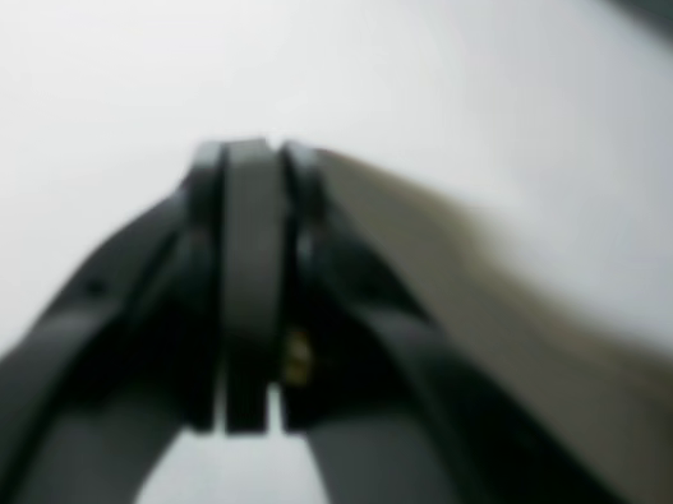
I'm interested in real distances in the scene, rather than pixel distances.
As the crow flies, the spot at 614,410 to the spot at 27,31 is 13 cm.
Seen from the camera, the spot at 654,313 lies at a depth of 11 cm.
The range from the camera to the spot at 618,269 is 11 cm.
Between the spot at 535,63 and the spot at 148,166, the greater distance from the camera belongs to the spot at 148,166.
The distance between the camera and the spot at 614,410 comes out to 12 cm.
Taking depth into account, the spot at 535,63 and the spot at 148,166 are 7 cm apart.
